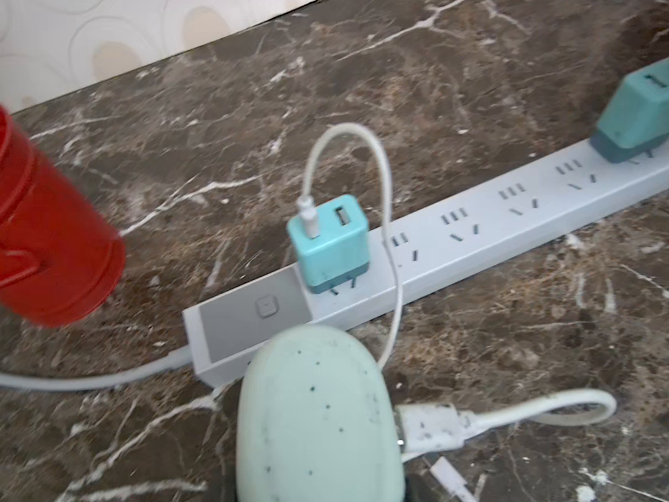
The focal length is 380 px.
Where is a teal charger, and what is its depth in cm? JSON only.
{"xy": [333, 255], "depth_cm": 20.4}
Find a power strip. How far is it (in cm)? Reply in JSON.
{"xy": [567, 189], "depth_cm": 24.3}
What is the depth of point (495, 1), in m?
0.393
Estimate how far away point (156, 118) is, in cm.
38.1
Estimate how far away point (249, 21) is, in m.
0.472
